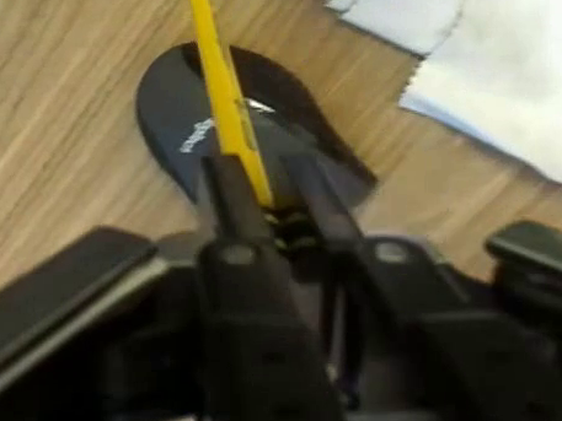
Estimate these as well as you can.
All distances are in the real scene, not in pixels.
distance from point (107, 239) to point (128, 114): 29.2 cm.
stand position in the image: Stand not visible.
the cloth at (554, 16) camera depth: 37.0 cm.
point (514, 417) range from camera: 9.5 cm.
